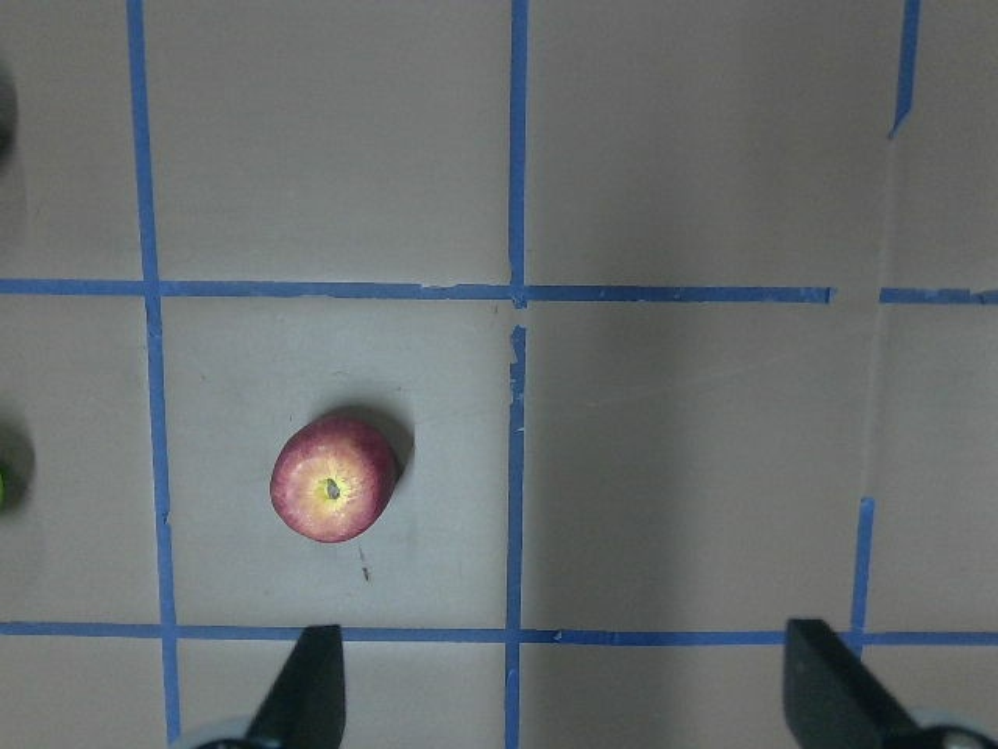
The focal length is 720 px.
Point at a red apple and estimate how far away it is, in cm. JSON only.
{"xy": [334, 468], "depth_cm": 42.6}
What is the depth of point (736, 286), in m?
0.467
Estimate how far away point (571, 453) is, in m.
0.485
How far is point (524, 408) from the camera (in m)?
0.481
